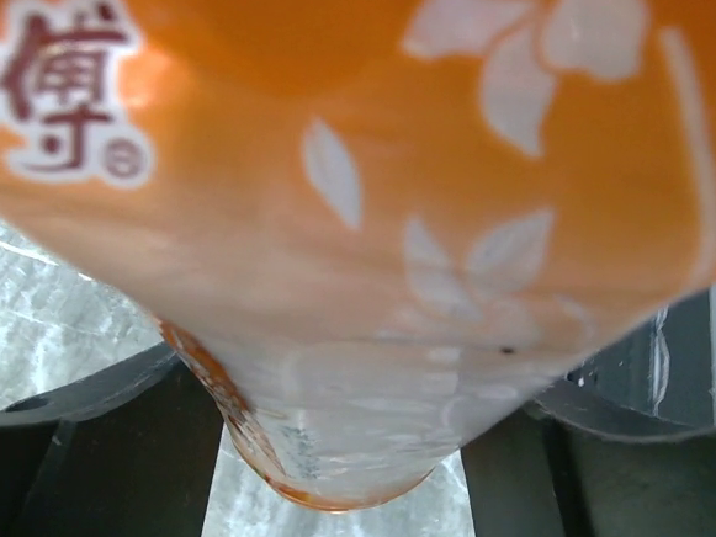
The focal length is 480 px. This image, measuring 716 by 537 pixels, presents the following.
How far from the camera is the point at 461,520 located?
0.302m

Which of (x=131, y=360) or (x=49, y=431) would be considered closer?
(x=49, y=431)

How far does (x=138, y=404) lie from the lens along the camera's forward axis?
8.3cm

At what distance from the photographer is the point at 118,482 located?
78 mm

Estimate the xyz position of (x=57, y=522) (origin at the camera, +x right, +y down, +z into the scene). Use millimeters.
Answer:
(-41, 35, 66)

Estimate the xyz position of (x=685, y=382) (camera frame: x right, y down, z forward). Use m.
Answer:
(0.260, 0.090, 0.376)

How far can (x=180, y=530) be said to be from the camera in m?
0.103

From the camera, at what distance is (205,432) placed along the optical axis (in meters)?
0.117

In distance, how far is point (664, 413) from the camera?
361 mm

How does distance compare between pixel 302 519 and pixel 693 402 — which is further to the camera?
pixel 693 402

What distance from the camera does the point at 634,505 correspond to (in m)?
0.053

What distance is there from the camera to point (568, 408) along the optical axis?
0.253ft

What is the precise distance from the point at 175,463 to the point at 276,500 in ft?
0.677

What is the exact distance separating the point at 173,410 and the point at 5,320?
10.03 inches

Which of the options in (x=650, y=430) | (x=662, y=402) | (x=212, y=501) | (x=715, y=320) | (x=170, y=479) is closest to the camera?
(x=650, y=430)

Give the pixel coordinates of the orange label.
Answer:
(365, 152)

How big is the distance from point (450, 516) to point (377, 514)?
0.048 meters
